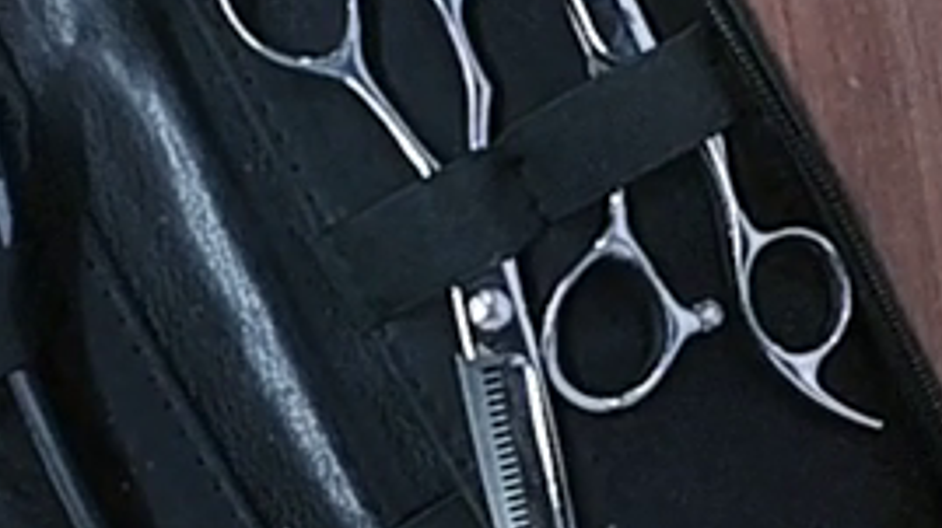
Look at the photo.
1. Looking at the black elastic strap at x=635, y=120, how wide is it? (Unit: mm)
18 mm
2. How far is the scissors at x=611, y=26 from the black elastic strap at x=635, y=120? (Unit: mm)
17 mm
3. How long is the black elastic strap at x=635, y=120? (Unit: mm)
74 mm
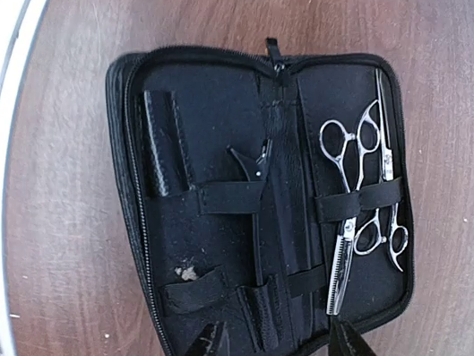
4. How far is the black case at x=185, y=103 from the scissors at x=396, y=242? (Unit: mm)
191 mm
